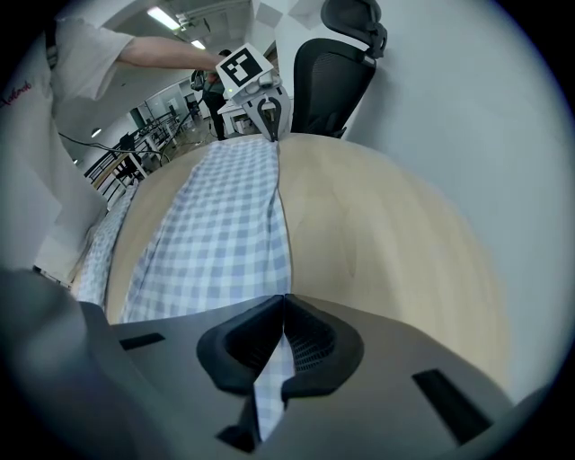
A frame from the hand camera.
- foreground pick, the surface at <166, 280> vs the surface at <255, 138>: the surface at <166, 280>
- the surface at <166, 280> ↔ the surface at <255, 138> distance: 348mm
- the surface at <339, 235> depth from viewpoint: 146mm
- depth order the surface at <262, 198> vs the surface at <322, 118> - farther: the surface at <322, 118>
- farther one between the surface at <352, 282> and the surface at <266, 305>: the surface at <352, 282>
